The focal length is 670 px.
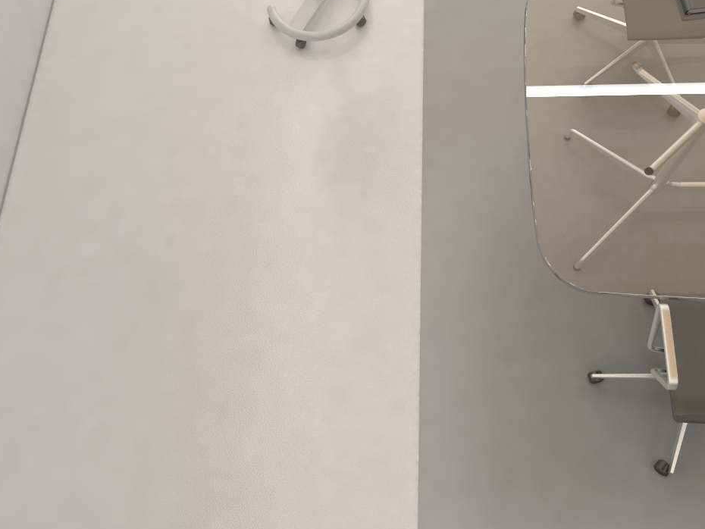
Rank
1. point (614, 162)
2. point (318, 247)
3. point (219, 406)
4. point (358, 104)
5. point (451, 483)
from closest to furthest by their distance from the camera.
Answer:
point (614, 162), point (451, 483), point (219, 406), point (318, 247), point (358, 104)

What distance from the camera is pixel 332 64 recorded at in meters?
3.45

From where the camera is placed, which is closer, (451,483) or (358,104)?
(451,483)

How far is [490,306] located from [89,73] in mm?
2439

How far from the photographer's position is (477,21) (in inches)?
136

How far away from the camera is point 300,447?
2.81 meters

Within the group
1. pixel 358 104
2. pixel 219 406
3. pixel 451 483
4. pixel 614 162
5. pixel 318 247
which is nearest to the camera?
pixel 614 162

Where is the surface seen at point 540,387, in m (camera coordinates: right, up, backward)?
(0.77, -0.51, -2.79)

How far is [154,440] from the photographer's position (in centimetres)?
288

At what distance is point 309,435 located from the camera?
2.82 metres

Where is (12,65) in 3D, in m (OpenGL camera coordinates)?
(-1.75, 1.03, -3.42)

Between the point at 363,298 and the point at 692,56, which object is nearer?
the point at 692,56

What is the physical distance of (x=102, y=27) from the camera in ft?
12.1

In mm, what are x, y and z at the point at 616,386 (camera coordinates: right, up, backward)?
(1077, -499, -2764)

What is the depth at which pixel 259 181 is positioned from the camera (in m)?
3.26

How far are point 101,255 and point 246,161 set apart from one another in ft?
2.73

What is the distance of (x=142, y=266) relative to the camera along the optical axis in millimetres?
3161

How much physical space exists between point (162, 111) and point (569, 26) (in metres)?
2.02

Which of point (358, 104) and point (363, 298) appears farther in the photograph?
point (358, 104)

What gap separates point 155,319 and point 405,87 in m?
1.65

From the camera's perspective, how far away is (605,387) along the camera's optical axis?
9.08ft

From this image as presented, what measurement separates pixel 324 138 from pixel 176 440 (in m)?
1.57

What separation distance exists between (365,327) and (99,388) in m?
1.21
